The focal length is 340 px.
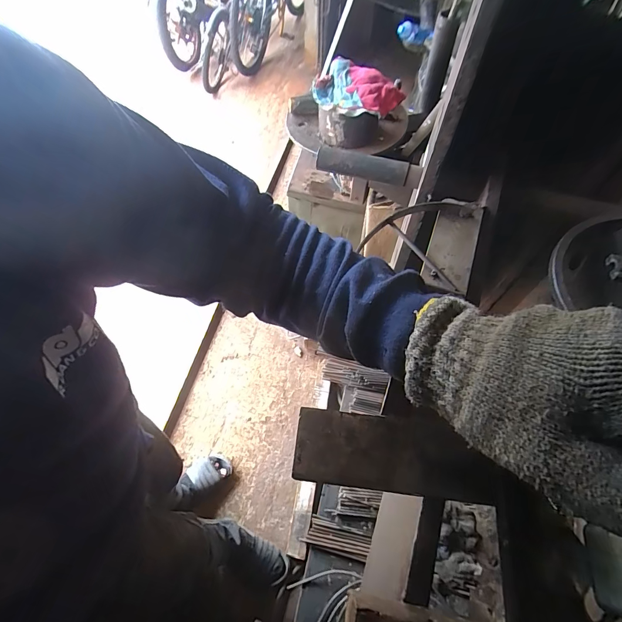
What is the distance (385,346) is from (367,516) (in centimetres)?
66.6

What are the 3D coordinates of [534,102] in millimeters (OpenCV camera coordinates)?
(304, -283, 466)

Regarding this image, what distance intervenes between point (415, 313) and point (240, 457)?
3.692 feet

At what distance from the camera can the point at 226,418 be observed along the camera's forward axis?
1.234 meters

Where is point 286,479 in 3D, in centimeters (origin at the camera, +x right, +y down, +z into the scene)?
(-8.0, 55.2, 112.1)

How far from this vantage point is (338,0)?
2212 millimetres

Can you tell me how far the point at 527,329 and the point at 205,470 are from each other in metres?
1.164

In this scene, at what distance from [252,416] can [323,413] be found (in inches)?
41.06

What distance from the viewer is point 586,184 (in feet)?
1.601

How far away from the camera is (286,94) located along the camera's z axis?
2185 mm

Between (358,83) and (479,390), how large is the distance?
60.5 cm

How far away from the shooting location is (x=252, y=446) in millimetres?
1186

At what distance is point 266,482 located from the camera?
1.128m

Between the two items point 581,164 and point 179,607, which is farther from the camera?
point 179,607

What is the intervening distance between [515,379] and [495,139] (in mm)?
524

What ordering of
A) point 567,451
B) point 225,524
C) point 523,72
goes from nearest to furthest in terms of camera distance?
point 567,451 → point 523,72 → point 225,524

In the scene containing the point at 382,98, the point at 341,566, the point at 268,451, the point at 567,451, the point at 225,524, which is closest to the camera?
the point at 567,451

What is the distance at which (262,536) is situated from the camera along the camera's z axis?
3.432ft

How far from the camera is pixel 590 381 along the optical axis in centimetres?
13.9

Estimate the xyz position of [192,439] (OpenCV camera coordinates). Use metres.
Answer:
(-0.414, 0.447, 1.192)

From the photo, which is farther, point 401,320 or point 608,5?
point 608,5

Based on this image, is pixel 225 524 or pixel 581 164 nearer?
pixel 581 164

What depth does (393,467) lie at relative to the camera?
241 mm
